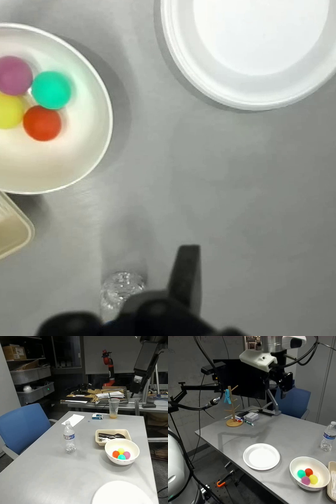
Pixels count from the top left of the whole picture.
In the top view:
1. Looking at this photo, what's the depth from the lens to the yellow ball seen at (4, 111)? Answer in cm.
48.7
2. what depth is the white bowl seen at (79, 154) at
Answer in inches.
20.6
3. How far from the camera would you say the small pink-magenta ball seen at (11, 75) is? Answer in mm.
469
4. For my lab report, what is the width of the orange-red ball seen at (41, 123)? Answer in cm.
4.0
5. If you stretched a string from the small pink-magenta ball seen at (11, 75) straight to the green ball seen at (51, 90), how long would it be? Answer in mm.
39
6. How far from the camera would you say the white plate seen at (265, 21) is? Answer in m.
0.526
